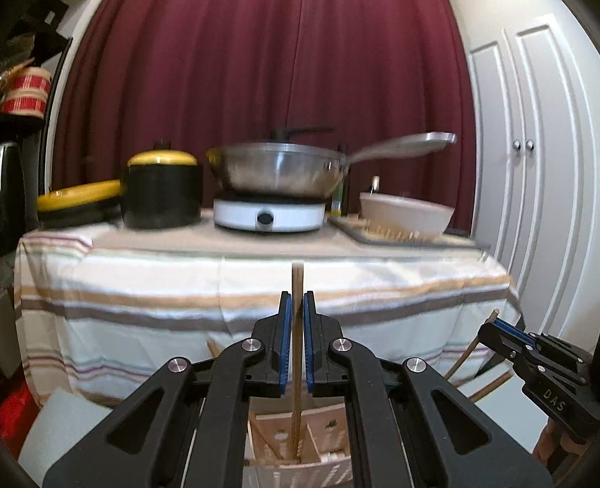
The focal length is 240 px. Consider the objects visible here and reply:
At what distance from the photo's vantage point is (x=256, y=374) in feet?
0.223

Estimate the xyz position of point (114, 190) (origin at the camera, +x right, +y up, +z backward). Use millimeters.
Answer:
(-474, 135, -460)

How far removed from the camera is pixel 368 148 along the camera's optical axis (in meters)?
0.375

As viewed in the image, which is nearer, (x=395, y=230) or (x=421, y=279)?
(x=421, y=279)

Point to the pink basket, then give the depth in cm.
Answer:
(328, 435), 22.4 cm

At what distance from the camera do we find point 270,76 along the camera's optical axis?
2.379ft

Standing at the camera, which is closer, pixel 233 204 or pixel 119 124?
pixel 233 204

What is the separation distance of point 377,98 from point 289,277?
0.828 metres

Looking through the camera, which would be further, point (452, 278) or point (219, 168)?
point (219, 168)

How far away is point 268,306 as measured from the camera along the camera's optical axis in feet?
1.096

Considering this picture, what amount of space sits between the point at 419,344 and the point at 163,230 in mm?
588

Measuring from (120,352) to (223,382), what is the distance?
440mm

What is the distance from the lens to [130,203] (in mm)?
424

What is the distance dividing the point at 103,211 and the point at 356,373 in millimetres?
644

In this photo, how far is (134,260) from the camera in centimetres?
33.9

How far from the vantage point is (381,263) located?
1.372 ft

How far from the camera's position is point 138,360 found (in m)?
0.326

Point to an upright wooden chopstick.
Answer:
(296, 361)

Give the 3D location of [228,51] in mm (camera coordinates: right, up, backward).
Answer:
(-264, 709, -629)
